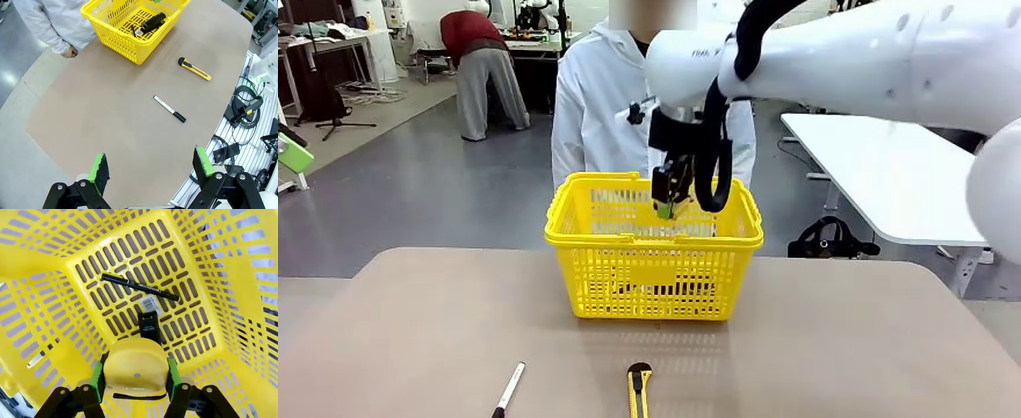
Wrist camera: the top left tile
### distance from camera to the point at 124,143 (centimetres)? Answer in JSON.
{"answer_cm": 49.9}

### How far away does the point at 116,187 sit from the point where this was shot (centimetres)? Answer in JSON.
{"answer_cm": 46.1}

### depth of the point at 149,124
Measure in centimetres. Answer in JSON.
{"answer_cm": 51.8}

### For this image, determine the depth of the point at 33,197. Measure in centimetres. Answer in JSON.
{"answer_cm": 112.4}

### How much distance separates the camera from the point at 127,127 (centimetres)? Answer in JSON.
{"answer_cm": 51.2}

### Compute the norm of the vector from the point at 149,124 to the point at 127,127. Measure in centimetres. Answer in JSON.
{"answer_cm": 7.1}

### Is the point at 89,111 less than 30 centimeters from the camera? Answer in JSON.
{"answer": false}

